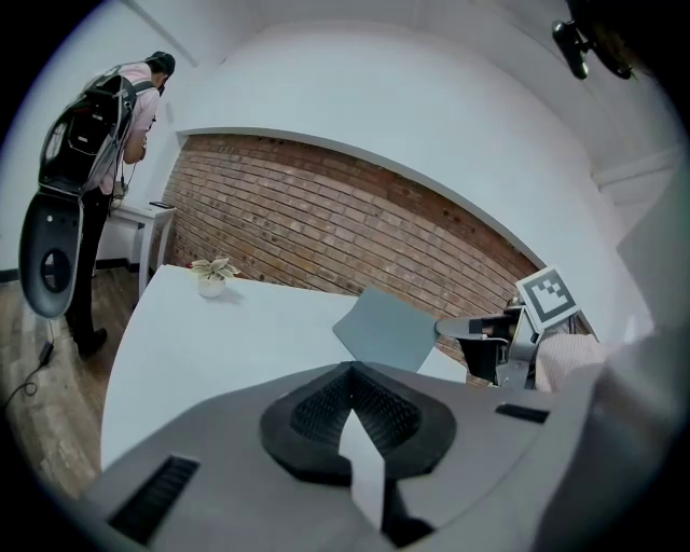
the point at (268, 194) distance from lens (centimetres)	85.9
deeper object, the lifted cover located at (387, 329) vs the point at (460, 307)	point at (460, 307)
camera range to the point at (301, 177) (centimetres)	83.2
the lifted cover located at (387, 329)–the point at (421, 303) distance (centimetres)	62.1
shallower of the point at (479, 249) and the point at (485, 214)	point at (485, 214)
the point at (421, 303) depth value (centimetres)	83.4
